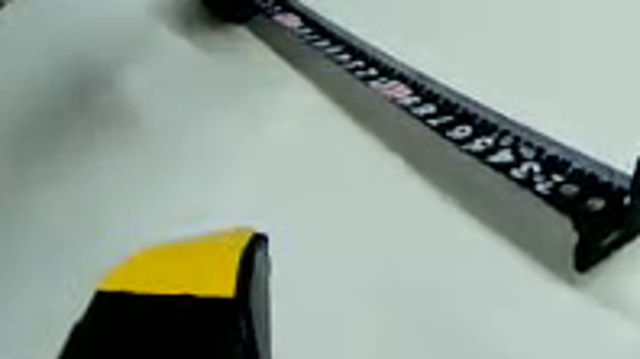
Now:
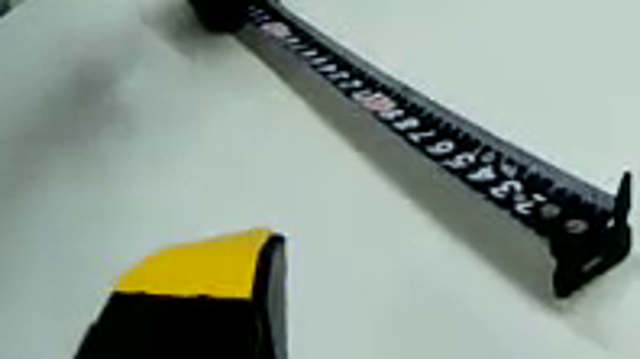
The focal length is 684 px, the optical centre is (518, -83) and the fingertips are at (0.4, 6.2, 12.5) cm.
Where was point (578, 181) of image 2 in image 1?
[594, 162]
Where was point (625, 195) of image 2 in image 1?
out of view
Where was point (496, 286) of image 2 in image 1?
[512, 264]
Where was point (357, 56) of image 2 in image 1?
[371, 45]
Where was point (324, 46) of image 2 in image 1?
[337, 36]
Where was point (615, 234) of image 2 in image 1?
[632, 211]
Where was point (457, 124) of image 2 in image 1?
[474, 109]
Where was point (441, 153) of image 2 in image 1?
[460, 137]
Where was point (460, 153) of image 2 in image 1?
[479, 137]
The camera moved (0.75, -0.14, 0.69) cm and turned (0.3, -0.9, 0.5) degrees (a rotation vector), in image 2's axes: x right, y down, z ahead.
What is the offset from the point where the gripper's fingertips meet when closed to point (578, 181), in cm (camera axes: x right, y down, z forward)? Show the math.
Same point in image 1: (594, 162)
Lens distortion: significant, but it mostly cancels in the depth
Corrected for the turn = (594, 162) rotated by (-0.3, 0.9, -0.5) degrees = (607, 166)
Shift in x = 607 − 578 = 29 px
Pixels from centre = 607 − 518 = 89 px
Depth = (focal length × move right − pixels from centre × move ahead) / shift = (684 × 0.75 − 89 × 0.69) / 29 = (513 − 61.41) / 29 = 451.59 / 29 = 15.6 cm
Right of the camera ≈ 1.4 cm
Down from the camera ≈ 6.4 cm
Offset = (right, down, depth) − fingertips = (1.4, 6.4, 15.6) − (0.4, 6.2, 12.5) = (1.0, 0.2, 3.1) cm
Between the fingers? no
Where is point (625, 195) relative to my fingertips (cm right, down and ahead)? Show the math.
Same point in image 1: out of view, so can't triangulate
Depth ≈ 14.5 cm
Right of the camera ≈ 2.4 cm
Down from the camera ≈ 6.3 cm
Offset = (right, down, depth) − fingertips = (2.4, 6.3, 14.5) − (0.4, 6.2, 12.5) = (2.0, 0.1, 2.0) cm
Between the fingers? no
